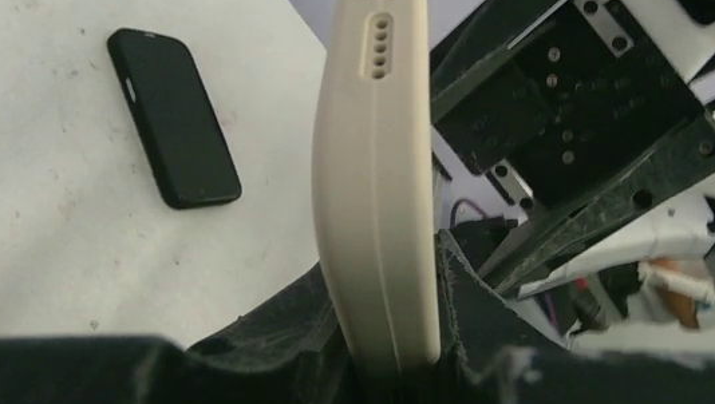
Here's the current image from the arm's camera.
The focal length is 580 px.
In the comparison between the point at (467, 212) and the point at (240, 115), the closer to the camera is the point at (240, 115).
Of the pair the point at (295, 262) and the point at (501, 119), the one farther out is the point at (295, 262).
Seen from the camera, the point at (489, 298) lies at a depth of 94 mm.
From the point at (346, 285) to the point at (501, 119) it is 203 mm.
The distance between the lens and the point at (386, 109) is 68 mm.
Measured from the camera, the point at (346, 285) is 69 mm away.
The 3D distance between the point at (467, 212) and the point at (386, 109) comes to 801 mm.
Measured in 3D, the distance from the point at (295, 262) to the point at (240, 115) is 147 mm.
